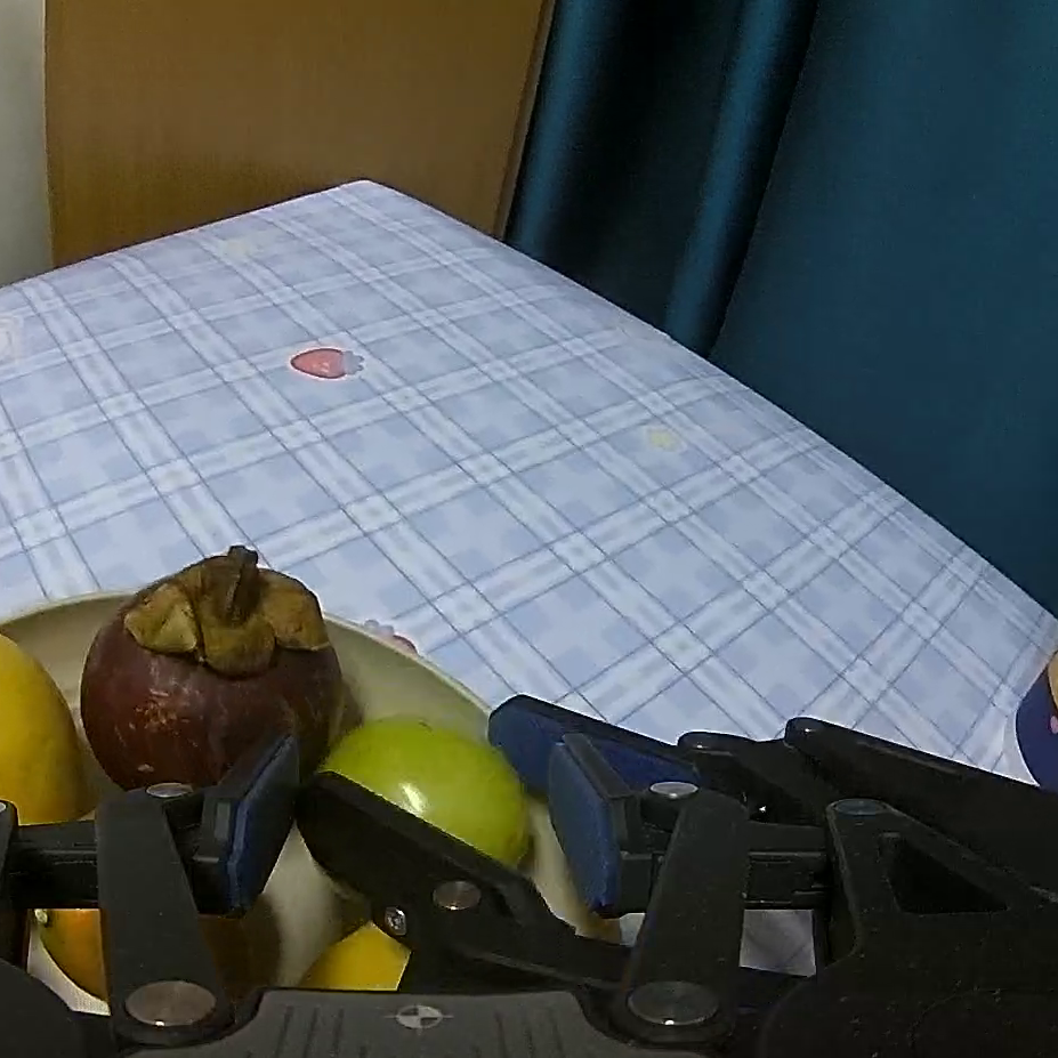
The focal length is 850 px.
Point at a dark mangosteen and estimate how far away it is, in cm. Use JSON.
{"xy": [211, 683], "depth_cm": 16.4}
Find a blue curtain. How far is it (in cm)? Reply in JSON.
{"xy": [953, 123], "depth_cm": 30.2}
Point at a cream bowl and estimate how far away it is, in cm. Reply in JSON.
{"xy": [422, 675], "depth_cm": 20.9}
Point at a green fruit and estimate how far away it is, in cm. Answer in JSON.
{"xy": [439, 791], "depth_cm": 16.1}
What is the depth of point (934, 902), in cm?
7.3
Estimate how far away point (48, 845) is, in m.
0.09
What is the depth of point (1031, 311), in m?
0.31
